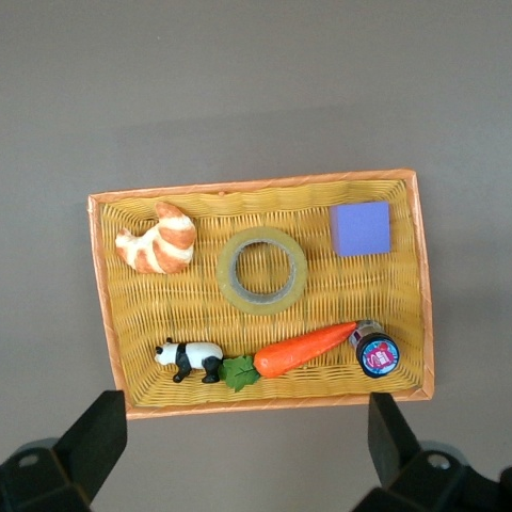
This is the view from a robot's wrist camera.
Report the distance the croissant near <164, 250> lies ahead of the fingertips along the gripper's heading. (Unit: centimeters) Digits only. 35.0
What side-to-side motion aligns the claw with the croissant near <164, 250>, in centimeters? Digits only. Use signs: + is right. -12.4
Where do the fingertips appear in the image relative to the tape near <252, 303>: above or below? Below
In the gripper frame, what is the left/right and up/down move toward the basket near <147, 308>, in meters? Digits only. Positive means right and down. -0.161, 0.038
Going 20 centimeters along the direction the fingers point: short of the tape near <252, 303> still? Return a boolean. True
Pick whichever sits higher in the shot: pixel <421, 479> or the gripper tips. The gripper tips
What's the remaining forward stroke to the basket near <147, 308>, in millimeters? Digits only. 397
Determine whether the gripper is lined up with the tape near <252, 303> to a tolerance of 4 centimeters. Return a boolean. True
